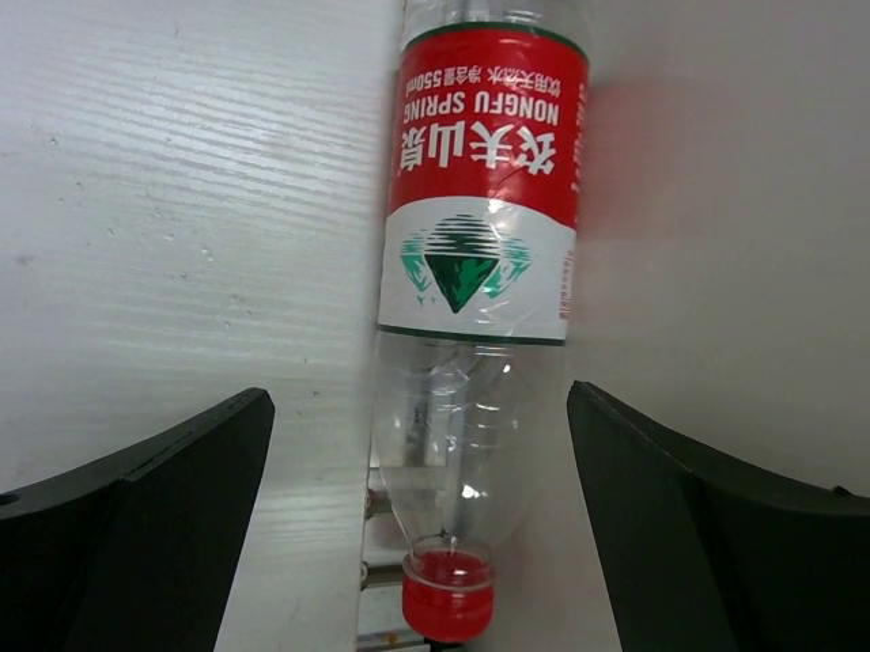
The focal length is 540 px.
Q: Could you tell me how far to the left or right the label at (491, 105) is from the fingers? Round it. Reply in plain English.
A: 2 centimeters to the right, roughly.
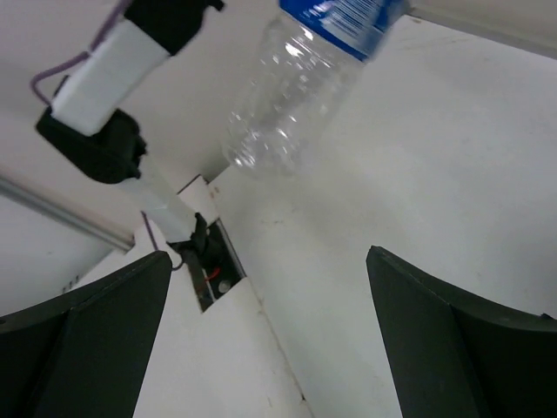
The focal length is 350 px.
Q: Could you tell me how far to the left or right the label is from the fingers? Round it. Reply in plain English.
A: 7 centimeters to the right, roughly.
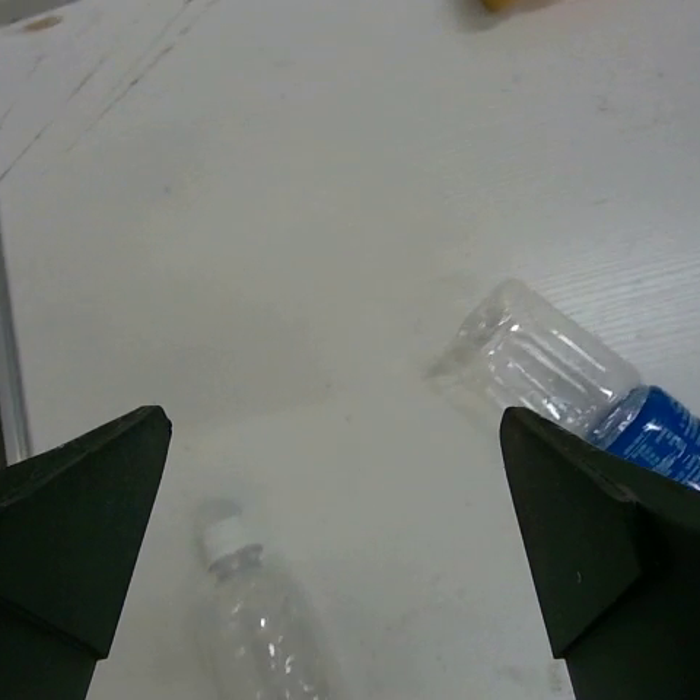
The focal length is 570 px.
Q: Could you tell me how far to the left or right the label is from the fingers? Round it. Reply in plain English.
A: 15 centimeters to the right, roughly.
